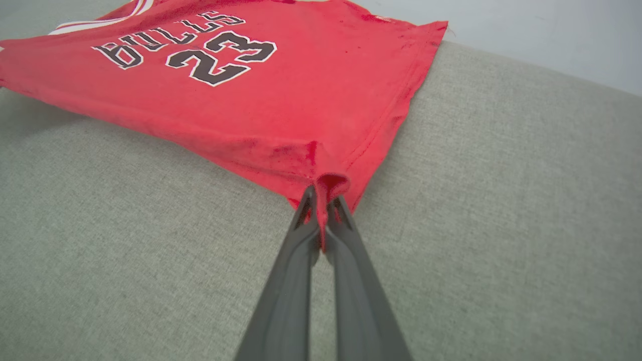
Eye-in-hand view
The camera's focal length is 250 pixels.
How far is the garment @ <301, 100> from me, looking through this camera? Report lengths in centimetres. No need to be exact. Approximately 21 centimetres.
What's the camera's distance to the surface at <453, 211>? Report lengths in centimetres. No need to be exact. I'd say 16 centimetres.
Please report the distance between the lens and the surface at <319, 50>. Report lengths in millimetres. The camera is 243 millimetres from the surface at <319, 50>.
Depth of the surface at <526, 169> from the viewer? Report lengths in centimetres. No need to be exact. Roughly 17 centimetres from the viewpoint.
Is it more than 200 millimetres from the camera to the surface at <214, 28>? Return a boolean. True
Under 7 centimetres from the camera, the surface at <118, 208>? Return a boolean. False
